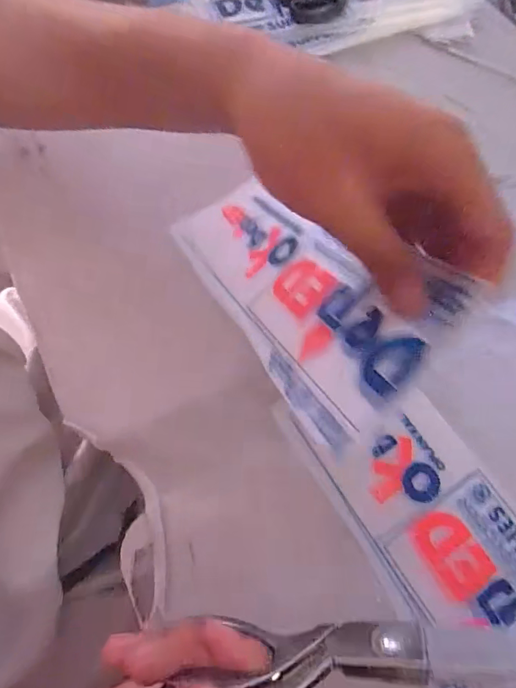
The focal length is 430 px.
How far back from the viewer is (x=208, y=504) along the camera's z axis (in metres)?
0.27

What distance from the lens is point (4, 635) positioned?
30.4 centimetres

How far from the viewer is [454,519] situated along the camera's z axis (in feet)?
0.90

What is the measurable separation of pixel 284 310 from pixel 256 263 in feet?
0.20

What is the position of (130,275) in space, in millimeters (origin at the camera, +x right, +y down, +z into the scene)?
(-99, -54, 333)

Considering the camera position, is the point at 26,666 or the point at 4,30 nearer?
the point at 4,30

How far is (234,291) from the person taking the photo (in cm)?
30.8

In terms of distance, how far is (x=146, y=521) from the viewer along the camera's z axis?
269mm

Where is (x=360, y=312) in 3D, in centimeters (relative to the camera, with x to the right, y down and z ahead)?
(5.5, -1.7, 22.9)

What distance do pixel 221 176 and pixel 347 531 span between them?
0.28 metres

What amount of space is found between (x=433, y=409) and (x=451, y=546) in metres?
0.09

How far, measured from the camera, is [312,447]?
28.6cm

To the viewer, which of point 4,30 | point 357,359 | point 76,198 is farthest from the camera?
point 76,198

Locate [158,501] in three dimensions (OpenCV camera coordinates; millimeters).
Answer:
(-64, 101, 273)

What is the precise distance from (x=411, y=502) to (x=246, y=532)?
0.357 ft

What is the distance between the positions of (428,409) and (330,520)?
102 mm

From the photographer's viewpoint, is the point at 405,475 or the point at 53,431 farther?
the point at 53,431

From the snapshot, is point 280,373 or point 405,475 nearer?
point 280,373

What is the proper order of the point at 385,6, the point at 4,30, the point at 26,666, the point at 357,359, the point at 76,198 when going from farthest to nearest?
the point at 385,6 > the point at 76,198 > the point at 26,666 > the point at 4,30 > the point at 357,359

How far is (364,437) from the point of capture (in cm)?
28.7

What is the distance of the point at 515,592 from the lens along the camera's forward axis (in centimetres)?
25.8

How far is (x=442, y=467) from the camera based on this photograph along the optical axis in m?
0.29

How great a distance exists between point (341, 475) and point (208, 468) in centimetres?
8.8
